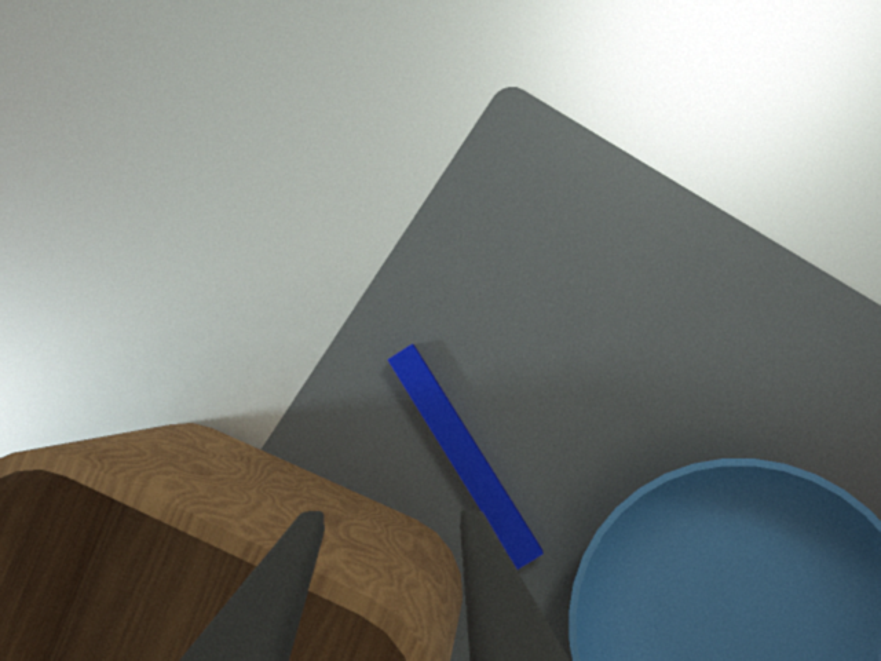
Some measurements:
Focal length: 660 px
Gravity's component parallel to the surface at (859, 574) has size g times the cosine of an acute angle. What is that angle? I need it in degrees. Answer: 51 deg.
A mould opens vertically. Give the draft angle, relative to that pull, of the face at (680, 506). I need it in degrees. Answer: 56 deg.
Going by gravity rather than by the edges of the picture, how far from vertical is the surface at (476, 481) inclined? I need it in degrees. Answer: 90 deg.
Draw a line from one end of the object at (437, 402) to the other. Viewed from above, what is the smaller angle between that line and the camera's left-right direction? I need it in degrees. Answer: 58 deg.
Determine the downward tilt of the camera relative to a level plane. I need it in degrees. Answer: 83 deg.
